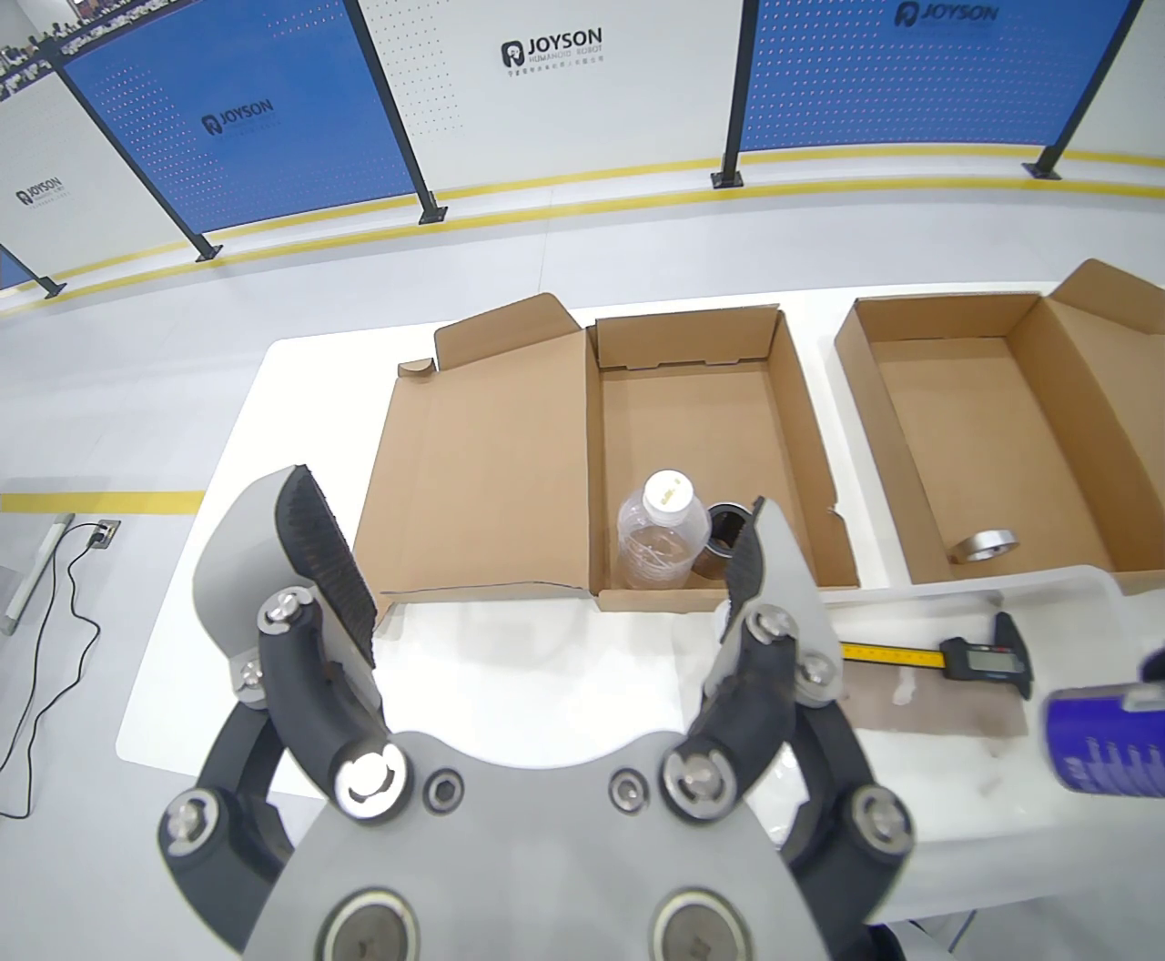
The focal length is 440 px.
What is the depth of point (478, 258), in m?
2.034
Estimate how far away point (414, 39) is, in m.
1.636
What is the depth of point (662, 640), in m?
0.405
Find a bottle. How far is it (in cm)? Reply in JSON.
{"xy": [665, 525], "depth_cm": 28.4}
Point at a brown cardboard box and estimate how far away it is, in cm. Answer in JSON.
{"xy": [515, 445], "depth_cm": 47.0}
